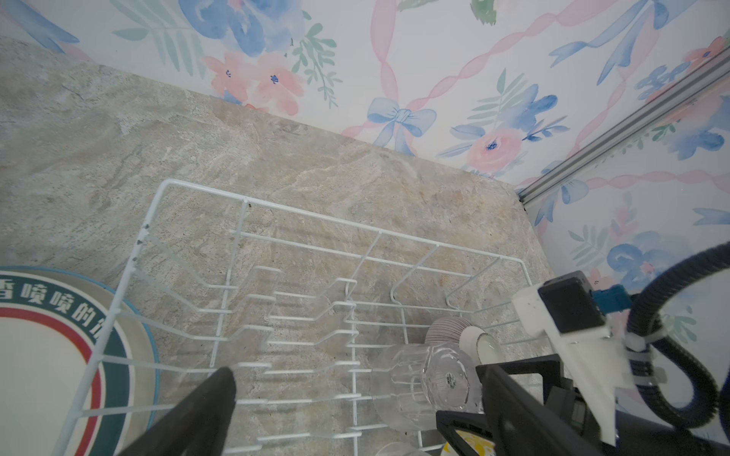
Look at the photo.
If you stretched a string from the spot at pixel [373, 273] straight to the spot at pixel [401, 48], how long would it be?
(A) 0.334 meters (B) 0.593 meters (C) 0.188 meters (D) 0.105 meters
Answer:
(A) 0.334 meters
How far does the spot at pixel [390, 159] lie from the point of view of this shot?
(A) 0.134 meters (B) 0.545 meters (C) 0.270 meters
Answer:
(B) 0.545 meters
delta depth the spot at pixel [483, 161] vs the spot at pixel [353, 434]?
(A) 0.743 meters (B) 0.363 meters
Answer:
(B) 0.363 meters
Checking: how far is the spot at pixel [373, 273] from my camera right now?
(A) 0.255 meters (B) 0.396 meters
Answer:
(B) 0.396 meters
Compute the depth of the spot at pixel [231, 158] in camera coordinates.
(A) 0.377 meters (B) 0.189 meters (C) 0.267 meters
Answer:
(A) 0.377 meters
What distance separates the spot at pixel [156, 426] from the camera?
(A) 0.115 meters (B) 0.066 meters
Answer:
(B) 0.066 meters
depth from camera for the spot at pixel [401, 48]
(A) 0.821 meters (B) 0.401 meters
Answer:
(B) 0.401 meters
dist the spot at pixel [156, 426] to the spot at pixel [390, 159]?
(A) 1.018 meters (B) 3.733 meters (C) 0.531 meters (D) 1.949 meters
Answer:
(C) 0.531 meters
